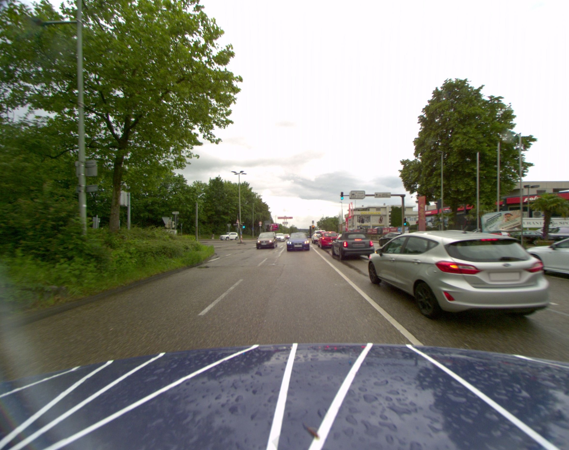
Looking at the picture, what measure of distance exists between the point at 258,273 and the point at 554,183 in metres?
55.3

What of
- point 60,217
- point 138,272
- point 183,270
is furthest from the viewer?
point 183,270

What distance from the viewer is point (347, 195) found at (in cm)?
2426

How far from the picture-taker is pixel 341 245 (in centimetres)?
1106

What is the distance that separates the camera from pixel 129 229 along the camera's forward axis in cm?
1111

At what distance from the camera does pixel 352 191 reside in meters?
23.7

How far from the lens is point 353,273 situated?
822 cm

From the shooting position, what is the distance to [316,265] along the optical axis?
34.3 feet

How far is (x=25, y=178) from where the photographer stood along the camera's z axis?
24.7 feet

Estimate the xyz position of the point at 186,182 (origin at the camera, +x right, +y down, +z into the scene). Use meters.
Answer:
(-21.23, -9.14, 49.99)

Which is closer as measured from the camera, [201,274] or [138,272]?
[138,272]

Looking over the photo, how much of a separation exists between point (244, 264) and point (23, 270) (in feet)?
25.6

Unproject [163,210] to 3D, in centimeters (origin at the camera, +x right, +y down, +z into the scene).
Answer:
(-2274, -259, 4307)

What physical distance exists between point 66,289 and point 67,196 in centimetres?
378

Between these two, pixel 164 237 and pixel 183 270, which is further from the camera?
pixel 164 237

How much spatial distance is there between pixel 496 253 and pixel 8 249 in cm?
982

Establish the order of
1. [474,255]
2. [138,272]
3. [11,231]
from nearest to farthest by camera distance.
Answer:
[474,255]
[11,231]
[138,272]

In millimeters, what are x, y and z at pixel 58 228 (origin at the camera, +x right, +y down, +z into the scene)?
(-6103, 99, 6346)

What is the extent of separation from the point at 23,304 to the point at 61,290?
0.97 metres

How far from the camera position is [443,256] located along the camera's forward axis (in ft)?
11.1

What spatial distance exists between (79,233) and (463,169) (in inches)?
1151

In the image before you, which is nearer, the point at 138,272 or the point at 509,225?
the point at 138,272

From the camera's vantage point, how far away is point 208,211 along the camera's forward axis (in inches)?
2172
